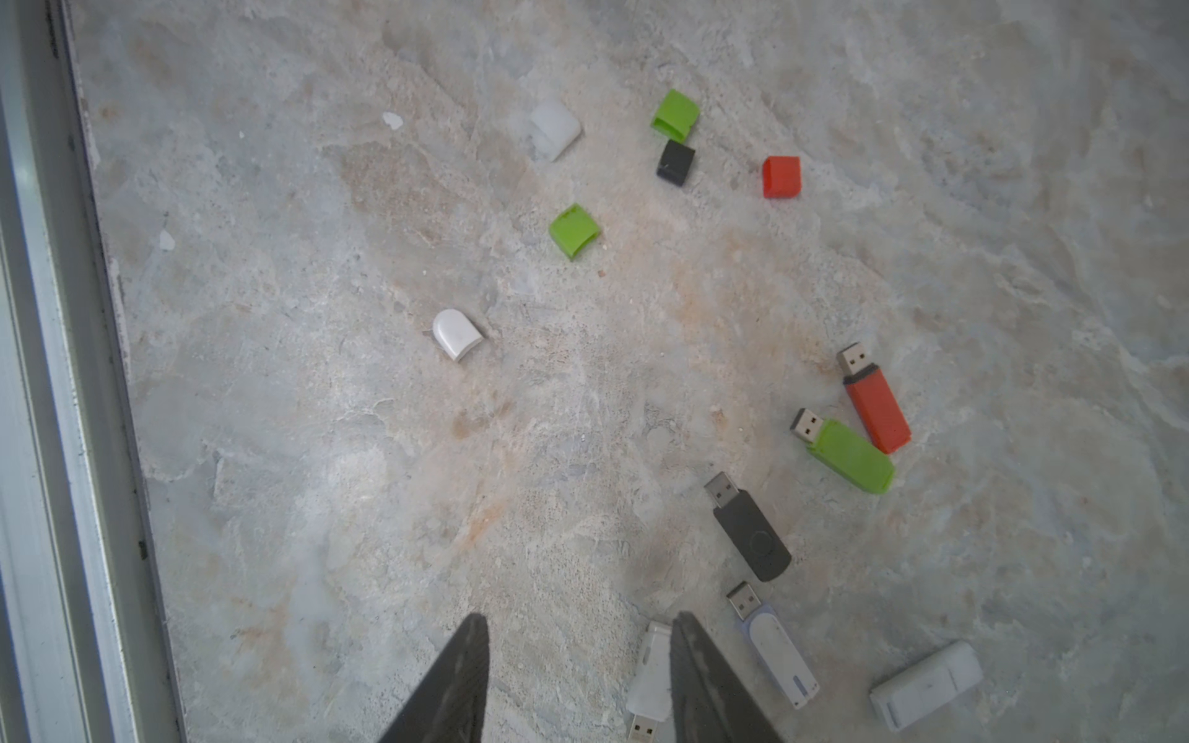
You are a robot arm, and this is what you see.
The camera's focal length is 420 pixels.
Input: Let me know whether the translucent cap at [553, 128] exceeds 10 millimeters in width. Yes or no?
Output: Yes
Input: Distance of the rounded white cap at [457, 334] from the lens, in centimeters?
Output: Estimated at 19.7 centimeters.
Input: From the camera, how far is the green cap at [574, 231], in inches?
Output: It's 7.9 inches away.
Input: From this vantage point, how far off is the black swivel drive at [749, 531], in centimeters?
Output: Roughly 20.3 centimeters from the viewpoint.
